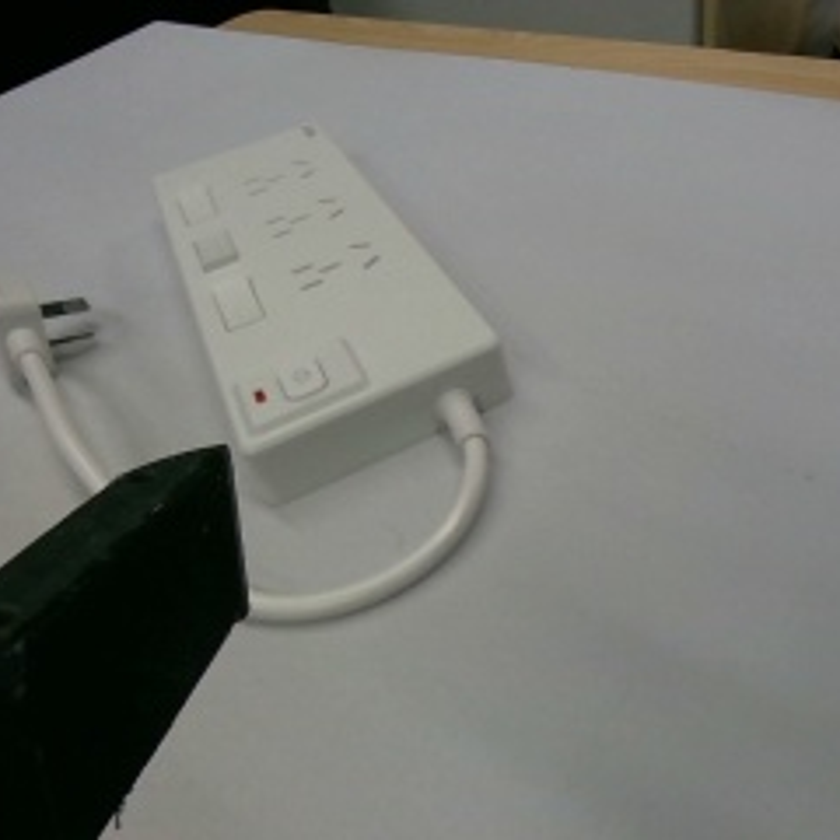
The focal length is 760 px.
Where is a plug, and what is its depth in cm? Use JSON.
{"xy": [15, 313], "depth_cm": 27.7}
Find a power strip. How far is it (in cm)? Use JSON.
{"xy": [344, 334], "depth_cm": 25.1}
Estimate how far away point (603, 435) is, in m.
0.238
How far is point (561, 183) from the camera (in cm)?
35.2
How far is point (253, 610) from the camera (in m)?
0.204
